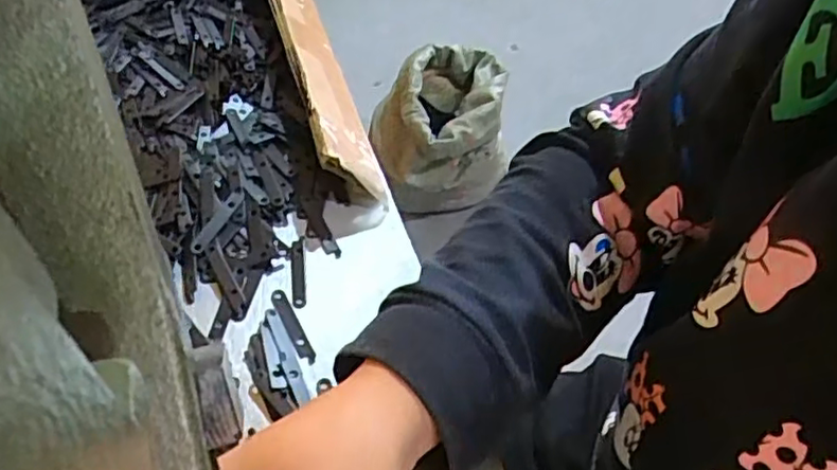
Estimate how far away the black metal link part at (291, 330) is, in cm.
40.5
